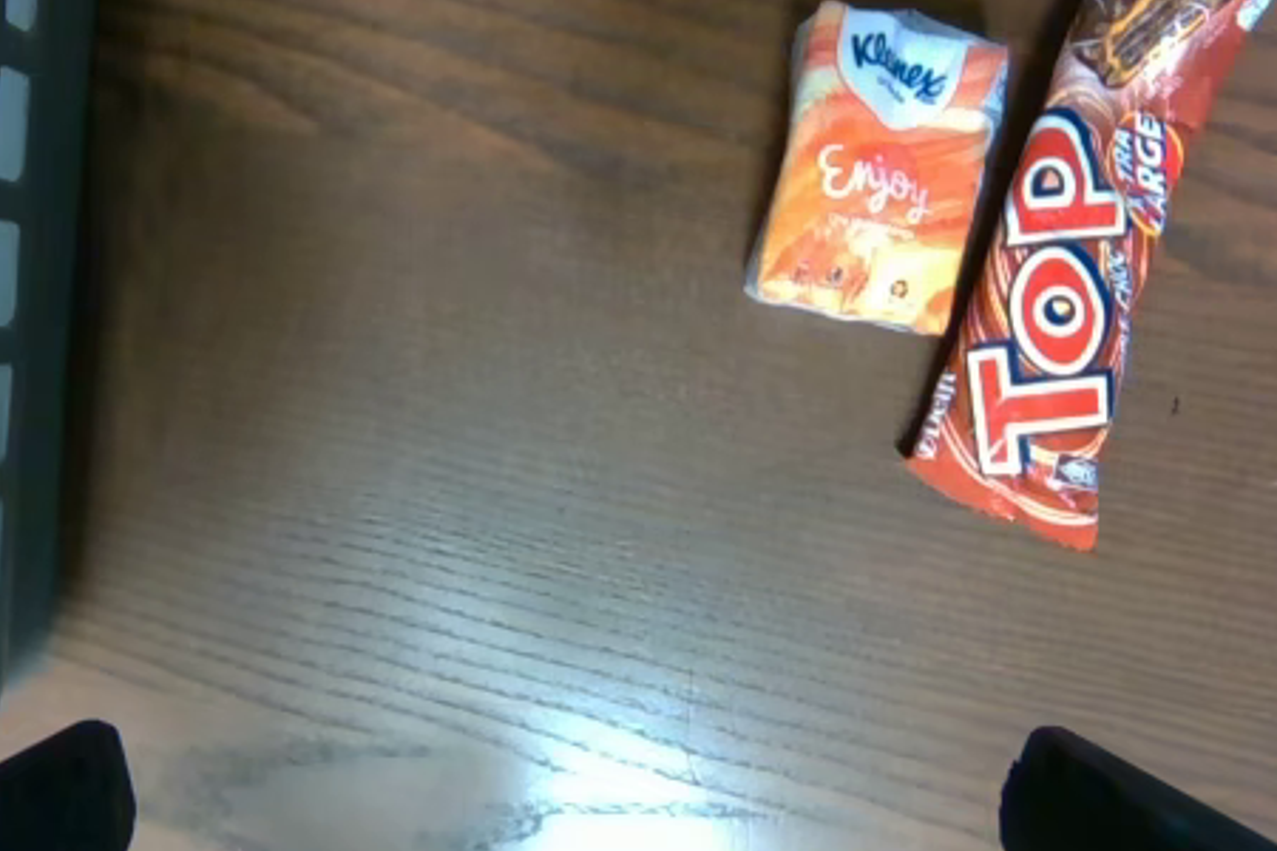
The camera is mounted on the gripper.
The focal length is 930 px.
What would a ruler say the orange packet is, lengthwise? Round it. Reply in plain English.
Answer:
I'd put the orange packet at 0.08 m.
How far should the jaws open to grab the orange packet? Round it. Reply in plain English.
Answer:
I'd put it at 0.05 m.
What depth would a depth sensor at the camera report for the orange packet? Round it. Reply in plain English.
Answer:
Its depth is about 0.22 m.
